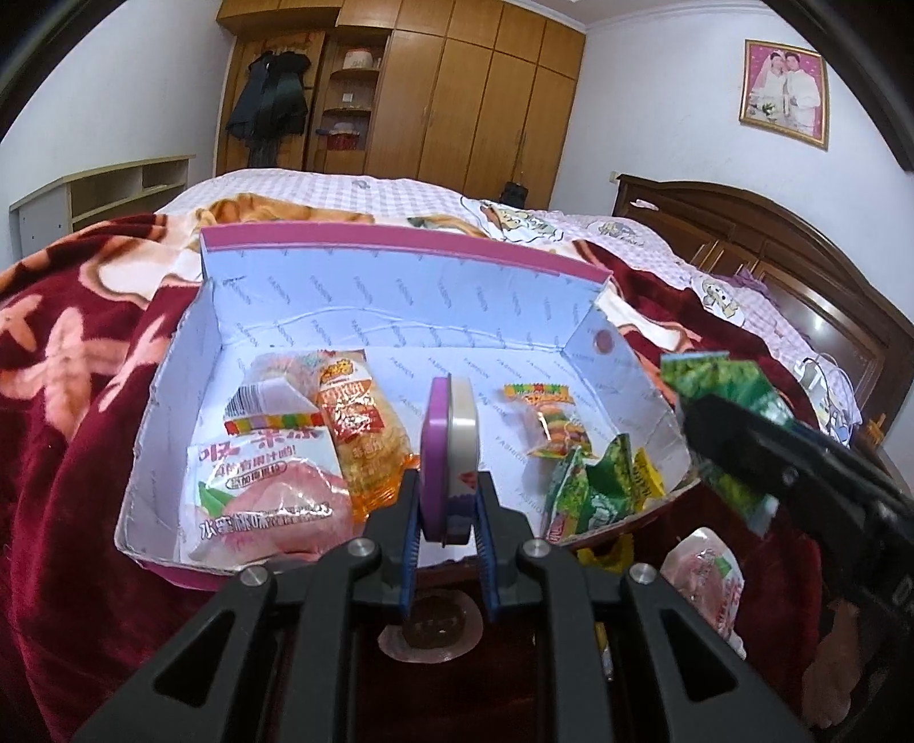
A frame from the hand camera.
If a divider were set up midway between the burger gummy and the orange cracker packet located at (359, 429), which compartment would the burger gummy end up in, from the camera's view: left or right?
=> Right.
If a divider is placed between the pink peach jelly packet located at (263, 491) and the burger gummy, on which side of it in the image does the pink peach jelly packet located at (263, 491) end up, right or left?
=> Left.
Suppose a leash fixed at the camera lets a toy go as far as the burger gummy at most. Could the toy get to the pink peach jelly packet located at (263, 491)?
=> Yes.
